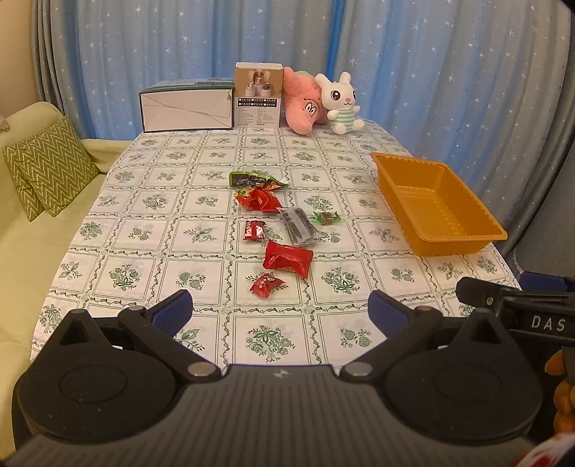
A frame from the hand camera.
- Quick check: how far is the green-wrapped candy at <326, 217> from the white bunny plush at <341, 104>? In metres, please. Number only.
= 0.436
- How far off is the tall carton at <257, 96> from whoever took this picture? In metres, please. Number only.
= 0.690
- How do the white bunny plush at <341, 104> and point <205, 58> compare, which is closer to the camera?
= white bunny plush at <341, 104>
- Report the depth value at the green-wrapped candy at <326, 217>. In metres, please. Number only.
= 0.441
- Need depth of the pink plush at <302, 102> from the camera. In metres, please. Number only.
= 0.720
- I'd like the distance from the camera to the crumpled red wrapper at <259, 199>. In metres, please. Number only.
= 0.461
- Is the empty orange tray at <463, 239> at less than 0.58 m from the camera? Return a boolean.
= true
